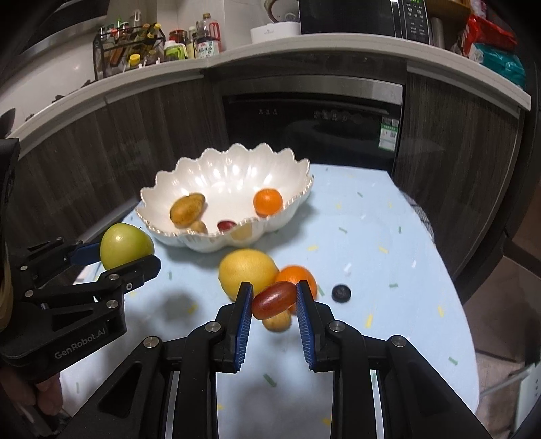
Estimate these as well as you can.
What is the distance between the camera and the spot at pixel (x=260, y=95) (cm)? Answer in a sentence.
The distance between the camera and the spot at pixel (x=260, y=95) comes out to 54 centimetres.
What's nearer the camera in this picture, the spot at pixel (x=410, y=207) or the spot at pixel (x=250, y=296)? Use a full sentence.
The spot at pixel (x=410, y=207) and the spot at pixel (x=250, y=296) differ in depth, and the closer of them is the spot at pixel (x=250, y=296).
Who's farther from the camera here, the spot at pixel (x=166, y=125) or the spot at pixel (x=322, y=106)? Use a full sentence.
Depth comparison of the spot at pixel (x=166, y=125) and the spot at pixel (x=322, y=106): the farther is the spot at pixel (x=166, y=125).
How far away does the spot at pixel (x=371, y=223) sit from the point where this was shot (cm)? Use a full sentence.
The depth at the spot at pixel (x=371, y=223) is 30 centimetres.
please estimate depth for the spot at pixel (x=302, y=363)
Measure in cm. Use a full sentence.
The depth at the spot at pixel (x=302, y=363) is 16 centimetres.
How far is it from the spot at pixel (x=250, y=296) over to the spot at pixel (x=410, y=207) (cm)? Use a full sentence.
The real-world distance between the spot at pixel (x=250, y=296) and the spot at pixel (x=410, y=207) is approximately 33 centimetres.
